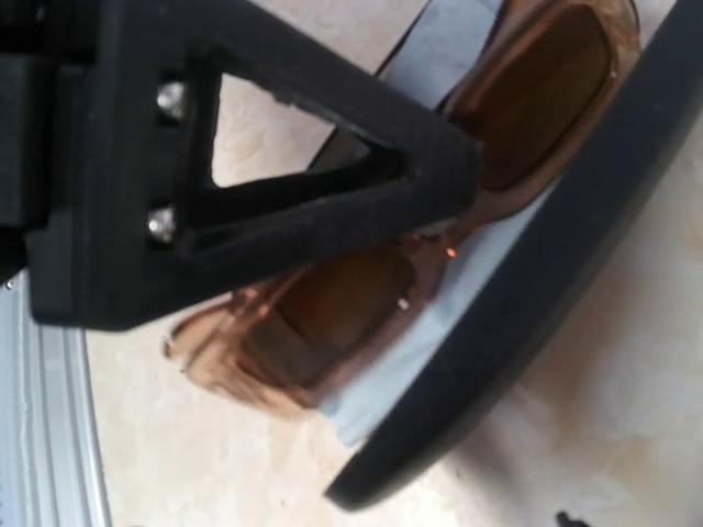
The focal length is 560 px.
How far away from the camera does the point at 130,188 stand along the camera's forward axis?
0.09 meters

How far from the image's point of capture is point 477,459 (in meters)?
0.15

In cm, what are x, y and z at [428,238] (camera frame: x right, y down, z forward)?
(2.1, -0.6, 13.8)

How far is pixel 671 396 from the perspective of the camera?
0.405ft

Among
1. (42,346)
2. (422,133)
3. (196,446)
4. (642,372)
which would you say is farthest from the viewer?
(42,346)

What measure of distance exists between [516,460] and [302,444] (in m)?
0.07

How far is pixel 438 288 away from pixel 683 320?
6.3 centimetres

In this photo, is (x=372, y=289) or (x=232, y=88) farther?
(x=232, y=88)

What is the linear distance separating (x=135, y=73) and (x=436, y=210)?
64 millimetres

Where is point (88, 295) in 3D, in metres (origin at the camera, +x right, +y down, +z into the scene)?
(-0.043, 0.005, 0.089)

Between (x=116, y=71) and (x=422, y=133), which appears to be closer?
(x=116, y=71)

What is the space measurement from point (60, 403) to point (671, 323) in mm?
294

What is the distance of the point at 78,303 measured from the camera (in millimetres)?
89

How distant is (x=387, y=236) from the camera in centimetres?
11.3

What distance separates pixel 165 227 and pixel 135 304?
14 millimetres

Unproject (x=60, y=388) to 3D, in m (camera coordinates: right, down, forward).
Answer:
(-0.161, 0.070, 0.293)

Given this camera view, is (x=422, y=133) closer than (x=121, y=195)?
No

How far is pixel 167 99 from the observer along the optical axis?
0.09 m

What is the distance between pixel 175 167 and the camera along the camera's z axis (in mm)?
91

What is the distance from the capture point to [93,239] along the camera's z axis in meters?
0.09

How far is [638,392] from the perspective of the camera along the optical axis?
0.422ft

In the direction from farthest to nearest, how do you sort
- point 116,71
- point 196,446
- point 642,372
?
point 196,446 → point 642,372 → point 116,71

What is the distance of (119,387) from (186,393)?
0.05 m
